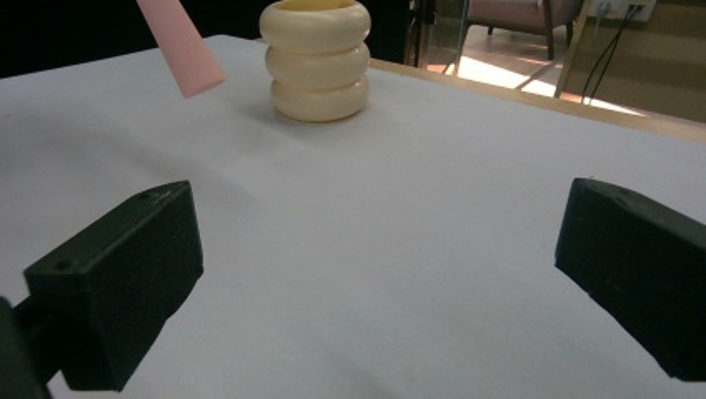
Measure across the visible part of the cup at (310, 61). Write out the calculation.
Actual span ≈ 9.7 cm
Opposite edges: (265, 61), (368, 61)
Apparent span = 368 − 265 = 103 px
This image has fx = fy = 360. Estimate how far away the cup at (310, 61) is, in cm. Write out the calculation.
Depth = focal length × actual span / apparent span = 360 × 9.7 / 103 = 33.9 cm
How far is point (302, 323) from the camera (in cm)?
17.5
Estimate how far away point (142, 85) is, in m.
0.456
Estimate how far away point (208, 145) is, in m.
0.323
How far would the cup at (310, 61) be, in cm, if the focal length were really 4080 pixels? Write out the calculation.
Depth = focal length × actual span / apparent span = 4080 × 9.7 / 103 = 384.2 cm
